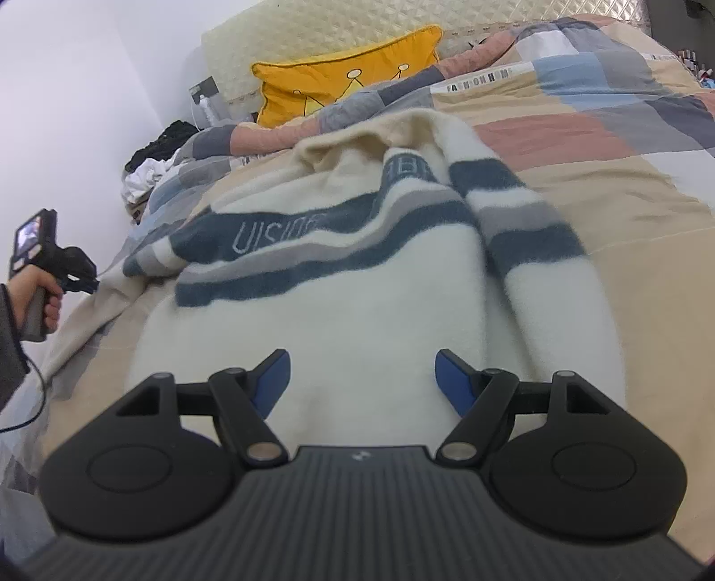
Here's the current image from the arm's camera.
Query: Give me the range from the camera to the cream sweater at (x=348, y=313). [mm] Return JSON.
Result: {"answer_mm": 235}
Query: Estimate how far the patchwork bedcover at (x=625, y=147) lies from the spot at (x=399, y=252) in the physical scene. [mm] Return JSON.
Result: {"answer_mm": 383}
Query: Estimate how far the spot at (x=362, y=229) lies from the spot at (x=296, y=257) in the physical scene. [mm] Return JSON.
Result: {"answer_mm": 73}
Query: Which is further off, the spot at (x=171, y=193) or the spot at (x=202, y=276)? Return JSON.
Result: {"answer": "spot at (x=171, y=193)"}
